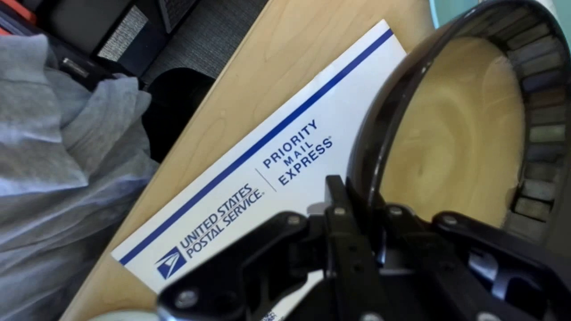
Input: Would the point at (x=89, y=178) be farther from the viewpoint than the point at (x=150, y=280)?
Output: No.
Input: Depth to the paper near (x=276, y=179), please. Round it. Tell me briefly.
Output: Estimated at 29 cm.
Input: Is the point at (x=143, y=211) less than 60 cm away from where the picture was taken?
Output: Yes.
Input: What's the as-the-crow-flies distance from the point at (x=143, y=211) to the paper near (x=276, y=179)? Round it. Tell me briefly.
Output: Around 12 cm, point to point.
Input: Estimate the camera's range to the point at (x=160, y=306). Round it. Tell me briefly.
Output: 8 cm or so.
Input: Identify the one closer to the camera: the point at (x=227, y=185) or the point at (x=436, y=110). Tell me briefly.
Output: The closer one is the point at (x=436, y=110).
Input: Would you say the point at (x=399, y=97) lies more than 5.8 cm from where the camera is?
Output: Yes.
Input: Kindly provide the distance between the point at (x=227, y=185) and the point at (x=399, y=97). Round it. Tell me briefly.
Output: About 19 cm.
